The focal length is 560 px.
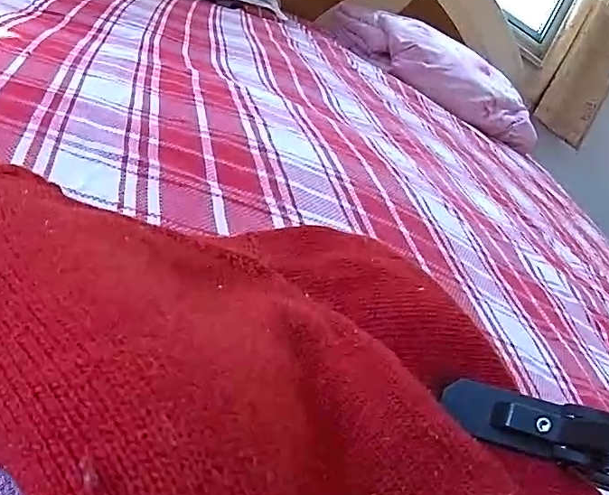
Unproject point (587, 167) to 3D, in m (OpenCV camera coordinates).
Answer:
(1.223, -0.400, 2.162)

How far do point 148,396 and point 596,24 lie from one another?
2.206m

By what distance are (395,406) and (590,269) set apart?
2.239 ft

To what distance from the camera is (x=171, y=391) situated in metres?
0.095

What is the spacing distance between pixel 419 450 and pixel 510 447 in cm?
4.7

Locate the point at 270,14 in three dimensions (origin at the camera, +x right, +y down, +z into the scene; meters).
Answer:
(-0.060, -0.607, 1.352)

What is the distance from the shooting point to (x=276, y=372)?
0.419ft

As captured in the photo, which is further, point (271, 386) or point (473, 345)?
point (473, 345)

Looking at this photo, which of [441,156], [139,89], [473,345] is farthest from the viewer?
[441,156]

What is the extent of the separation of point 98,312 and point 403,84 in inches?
50.55

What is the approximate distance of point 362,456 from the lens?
0.132m

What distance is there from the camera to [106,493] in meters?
0.077

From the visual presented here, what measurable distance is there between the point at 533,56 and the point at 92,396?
216.5 centimetres

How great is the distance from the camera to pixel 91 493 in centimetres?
7.6

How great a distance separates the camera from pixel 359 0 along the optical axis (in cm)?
171.7

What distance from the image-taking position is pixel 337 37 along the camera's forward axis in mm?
1567

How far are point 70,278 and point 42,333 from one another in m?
0.018

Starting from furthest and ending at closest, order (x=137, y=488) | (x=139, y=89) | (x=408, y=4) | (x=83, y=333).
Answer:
(x=408, y=4) > (x=139, y=89) > (x=83, y=333) > (x=137, y=488)

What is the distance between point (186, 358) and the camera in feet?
0.341

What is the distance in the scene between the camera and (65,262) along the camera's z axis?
11.8cm

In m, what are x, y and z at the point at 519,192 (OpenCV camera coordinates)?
(0.351, -0.102, 0.857)

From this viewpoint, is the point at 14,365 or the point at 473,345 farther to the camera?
the point at 473,345

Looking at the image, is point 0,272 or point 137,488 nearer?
point 137,488
